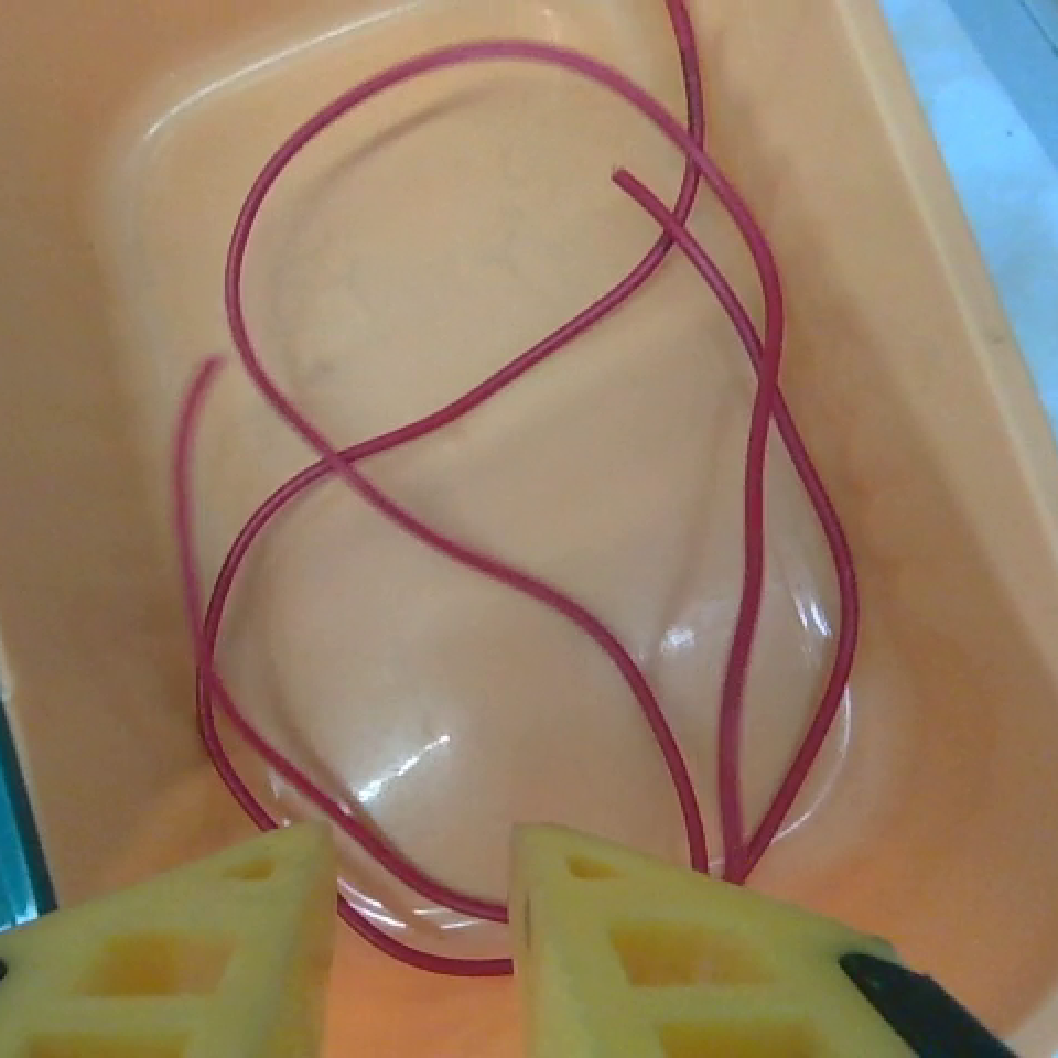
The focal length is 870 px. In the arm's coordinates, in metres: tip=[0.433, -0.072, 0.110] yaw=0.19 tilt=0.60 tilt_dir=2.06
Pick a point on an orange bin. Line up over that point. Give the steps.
Orange bin: at (946, 441)
Where the gripper would land: (508, 754)
Gap right in the image ≈ 0.073 m
Gap up in the image ≈ 0.054 m
Image right, in the arm's axes = (cos(yaw), sin(yaw)) = (cos(0.19), sin(0.19)) = (0.982, 0.189)
Image up, in the arm's axes = (-sin(yaw), cos(yaw)) = (-0.189, 0.982)
Move = gap right × image right + gap up × image up = 0.073 × (0.982, 0.189) + 0.054 × (-0.189, 0.982) = (0.061, 0.067) m
New position = tip + move = (0.433, -0.072) + (0.061, 0.067) = (0.494, -0.005) m
Distance to move = √(0.061² + 0.067²) = 0.091 m
Lined up to begin with (within 0.02 m)? 0.091 ≥ 0.02, so no
